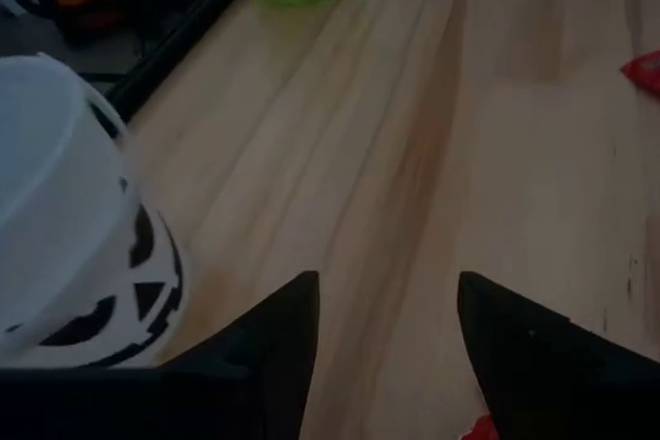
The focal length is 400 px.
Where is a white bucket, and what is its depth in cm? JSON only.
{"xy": [50, 187], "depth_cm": 13.3}
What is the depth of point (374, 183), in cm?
25.1
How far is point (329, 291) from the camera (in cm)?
21.4
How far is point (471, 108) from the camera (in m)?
0.274
